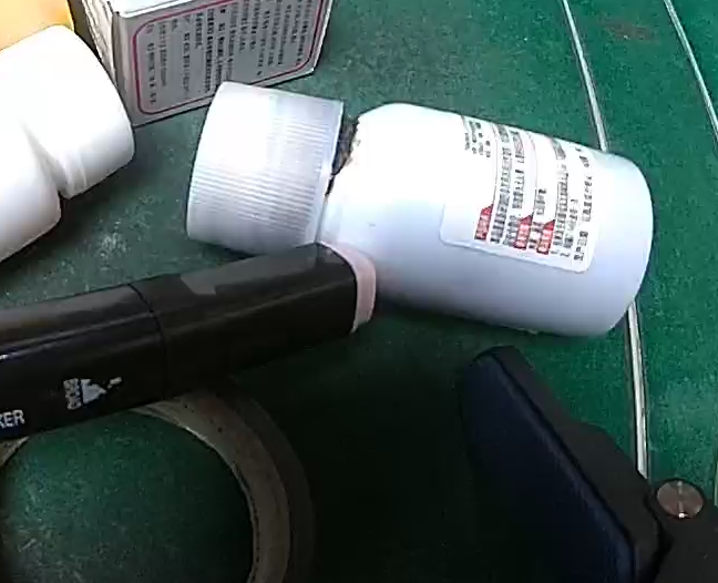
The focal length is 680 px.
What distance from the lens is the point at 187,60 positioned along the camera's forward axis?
0.411ft

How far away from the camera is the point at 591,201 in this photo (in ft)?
0.359

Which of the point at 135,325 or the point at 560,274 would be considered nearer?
the point at 135,325

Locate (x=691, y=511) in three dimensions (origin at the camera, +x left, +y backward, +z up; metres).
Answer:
(-0.045, -0.079, -0.030)

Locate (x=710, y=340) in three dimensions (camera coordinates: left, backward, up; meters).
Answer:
(-0.083, -0.145, -0.015)

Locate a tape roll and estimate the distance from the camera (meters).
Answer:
(110,560), 0.100 meters

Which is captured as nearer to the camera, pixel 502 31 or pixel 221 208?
pixel 221 208

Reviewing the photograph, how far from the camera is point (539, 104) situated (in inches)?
6.45

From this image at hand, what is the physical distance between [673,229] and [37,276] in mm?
144

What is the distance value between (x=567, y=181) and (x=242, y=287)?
2.21 inches

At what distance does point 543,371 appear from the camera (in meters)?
0.133

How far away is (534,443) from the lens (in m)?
0.099

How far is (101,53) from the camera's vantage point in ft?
0.401

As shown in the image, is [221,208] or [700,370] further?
[700,370]

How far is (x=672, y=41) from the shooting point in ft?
0.627

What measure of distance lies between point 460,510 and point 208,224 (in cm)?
6.7

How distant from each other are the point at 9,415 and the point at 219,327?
0.030 meters

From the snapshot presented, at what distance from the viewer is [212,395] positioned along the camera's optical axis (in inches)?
3.94
